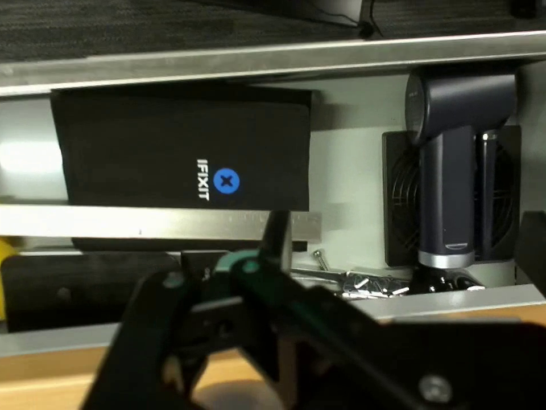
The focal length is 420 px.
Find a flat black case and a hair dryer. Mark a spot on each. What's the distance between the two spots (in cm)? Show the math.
Flat black case: pixel (136, 154), depth ~ 33.0 cm
Hair dryer: pixel (447, 187), depth ~ 34.1 cm
Gap across the image ~ 25.1 cm
Depth gap = 34.1 - 33.0 = 1.1 cm
Total distance = sqrt(gap across the image**2 + depth gap**2) = sqrt(25.1**2 + 1.1**2) = 25.1 cm
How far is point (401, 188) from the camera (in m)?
0.375
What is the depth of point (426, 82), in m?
0.332
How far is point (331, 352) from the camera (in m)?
0.080
